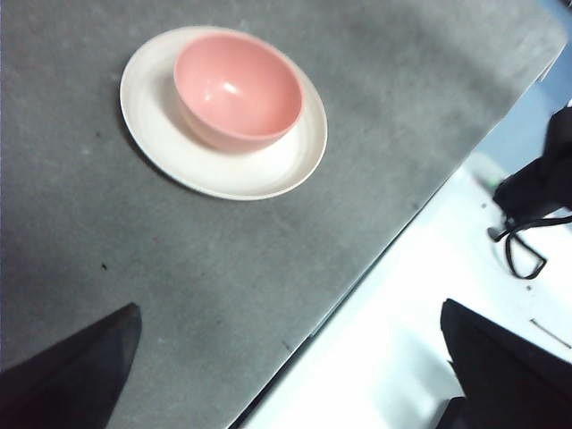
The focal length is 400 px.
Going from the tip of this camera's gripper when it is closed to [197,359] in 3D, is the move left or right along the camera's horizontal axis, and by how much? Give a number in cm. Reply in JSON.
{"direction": "left", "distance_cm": 7.4}

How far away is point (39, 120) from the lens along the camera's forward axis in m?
0.35

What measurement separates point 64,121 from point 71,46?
91 mm

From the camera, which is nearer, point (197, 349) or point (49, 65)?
point (197, 349)

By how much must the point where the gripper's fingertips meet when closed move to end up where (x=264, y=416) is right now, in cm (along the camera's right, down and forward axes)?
(-2.2, 12.6, 19.1)

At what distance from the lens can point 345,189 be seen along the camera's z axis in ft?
1.44

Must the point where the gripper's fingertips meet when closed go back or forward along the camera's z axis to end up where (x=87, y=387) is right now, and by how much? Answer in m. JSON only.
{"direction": "back", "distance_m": 0.027}

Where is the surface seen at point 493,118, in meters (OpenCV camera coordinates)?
(0.290, -0.140, 0.589)

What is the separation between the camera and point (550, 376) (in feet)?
0.26

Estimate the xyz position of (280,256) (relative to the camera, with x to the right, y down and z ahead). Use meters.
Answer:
(-0.012, 0.038, 0.377)

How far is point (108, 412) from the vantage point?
106 millimetres

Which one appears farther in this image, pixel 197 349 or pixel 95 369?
pixel 197 349

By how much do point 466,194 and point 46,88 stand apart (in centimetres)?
46.2

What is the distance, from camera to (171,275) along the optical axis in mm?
334

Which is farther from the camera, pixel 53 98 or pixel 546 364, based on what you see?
pixel 53 98

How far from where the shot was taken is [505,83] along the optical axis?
639 mm

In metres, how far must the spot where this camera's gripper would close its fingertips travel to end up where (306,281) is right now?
0.25

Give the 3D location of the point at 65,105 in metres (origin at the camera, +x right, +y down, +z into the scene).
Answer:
(-0.204, -0.098, 0.367)

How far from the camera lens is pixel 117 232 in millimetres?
334

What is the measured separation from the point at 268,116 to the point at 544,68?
0.56m

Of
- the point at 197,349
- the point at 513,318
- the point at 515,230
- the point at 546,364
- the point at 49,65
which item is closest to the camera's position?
the point at 546,364

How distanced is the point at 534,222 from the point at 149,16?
0.49 m

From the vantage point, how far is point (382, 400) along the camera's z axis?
351 millimetres

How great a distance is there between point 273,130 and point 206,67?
9.0 cm

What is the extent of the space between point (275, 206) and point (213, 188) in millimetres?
64

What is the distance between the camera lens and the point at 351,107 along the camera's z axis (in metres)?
0.50

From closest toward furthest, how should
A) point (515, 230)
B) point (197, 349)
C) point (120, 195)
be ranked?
point (197, 349)
point (120, 195)
point (515, 230)
